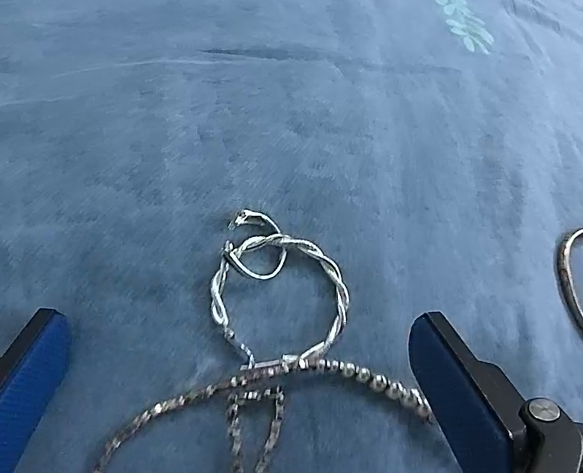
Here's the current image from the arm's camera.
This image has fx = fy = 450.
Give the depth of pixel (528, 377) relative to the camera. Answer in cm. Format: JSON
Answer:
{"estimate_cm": 14.4}
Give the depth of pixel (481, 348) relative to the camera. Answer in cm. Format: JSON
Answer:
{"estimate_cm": 14.2}
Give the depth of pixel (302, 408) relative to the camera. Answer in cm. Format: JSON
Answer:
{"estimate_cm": 11.6}
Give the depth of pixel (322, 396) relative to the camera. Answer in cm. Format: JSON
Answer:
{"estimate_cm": 12.0}
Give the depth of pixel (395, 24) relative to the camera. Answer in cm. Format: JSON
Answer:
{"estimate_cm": 22.9}
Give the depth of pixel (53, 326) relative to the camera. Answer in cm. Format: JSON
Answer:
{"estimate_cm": 9.7}
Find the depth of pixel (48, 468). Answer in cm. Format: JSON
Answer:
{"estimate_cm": 8.9}
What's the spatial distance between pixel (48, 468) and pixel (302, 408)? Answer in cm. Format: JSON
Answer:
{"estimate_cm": 6.8}
